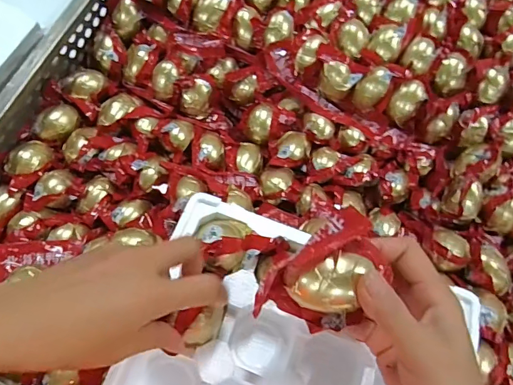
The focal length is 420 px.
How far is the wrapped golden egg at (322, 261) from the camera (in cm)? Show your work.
Opposite edges: (254, 316), (369, 220)
Physical size ~ 9.7 cm
Apparent size = sqrt((369 - 254)**2 + (316 - 220)**2) = 150 px
Distance from the camera = focal length * physical size / apparent size = 420 * 9.7 / 150 = 27.2 cm
